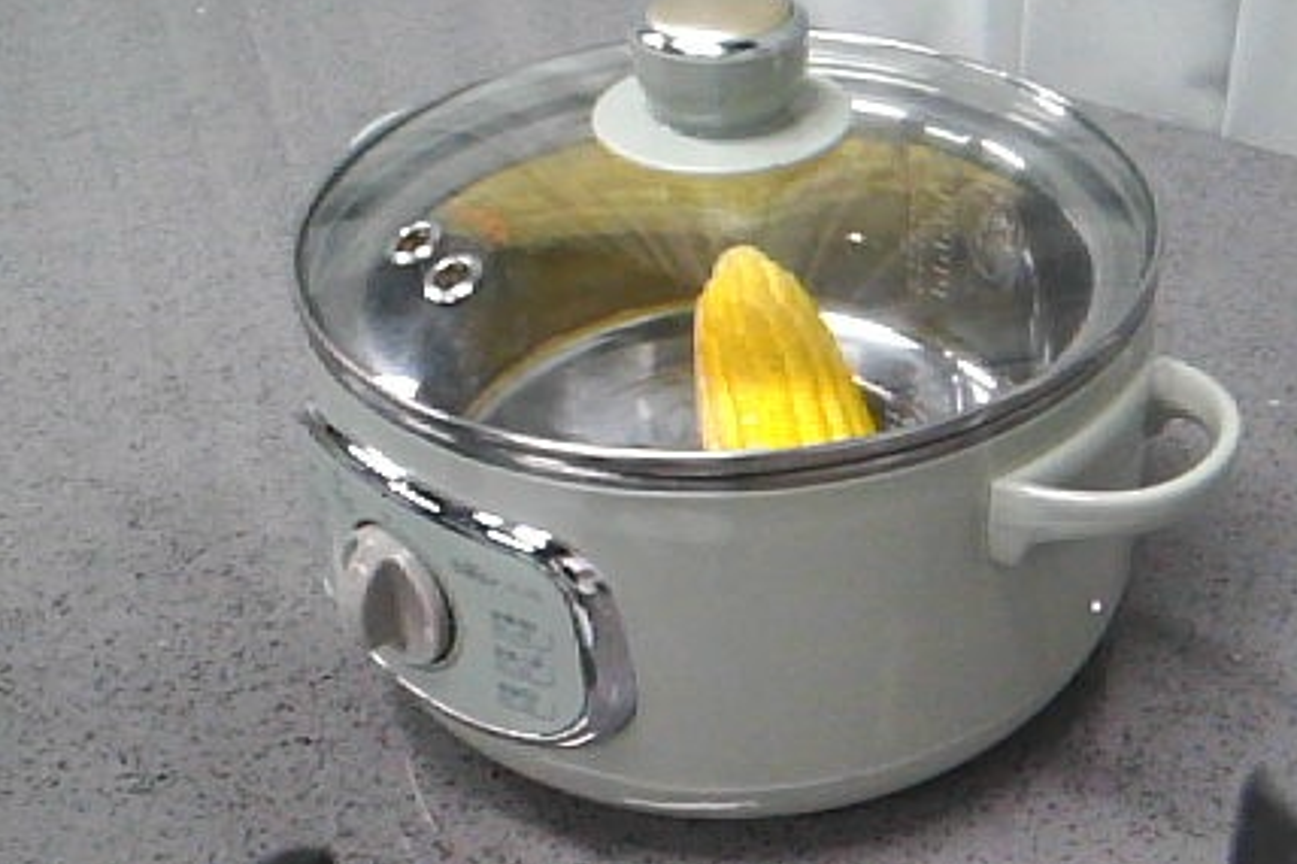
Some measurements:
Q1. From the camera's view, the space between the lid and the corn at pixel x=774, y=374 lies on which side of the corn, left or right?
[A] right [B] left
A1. [A] right

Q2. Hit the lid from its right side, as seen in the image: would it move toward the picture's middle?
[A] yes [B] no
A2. [A] yes

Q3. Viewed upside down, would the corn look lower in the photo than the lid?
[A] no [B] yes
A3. [A] no

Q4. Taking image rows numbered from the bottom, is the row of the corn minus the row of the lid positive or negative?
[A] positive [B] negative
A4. [B] negative

